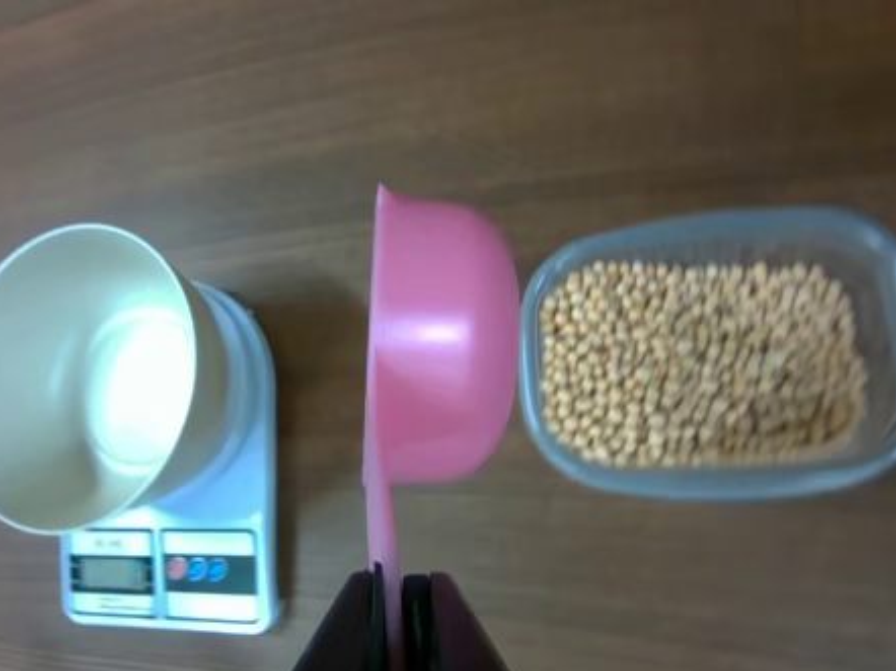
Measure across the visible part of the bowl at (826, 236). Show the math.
Actual span ≈ 12.4 cm
Opposite edges: (713, 214), (739, 500)
Apparent span = √((739 − 713)² + (500 − 214)²) = 287 px
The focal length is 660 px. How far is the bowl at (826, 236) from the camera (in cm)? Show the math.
Depth = focal length × actual span / apparent span = 660 × 12.4 / 287 = 28.5 cm
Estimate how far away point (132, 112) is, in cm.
50.7
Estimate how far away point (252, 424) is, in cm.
39.9
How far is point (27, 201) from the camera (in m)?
0.527
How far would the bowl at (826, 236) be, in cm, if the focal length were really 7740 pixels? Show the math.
Depth = focal length × actual span / apparent span = 7740 × 12.4 / 287 = 334.4 cm
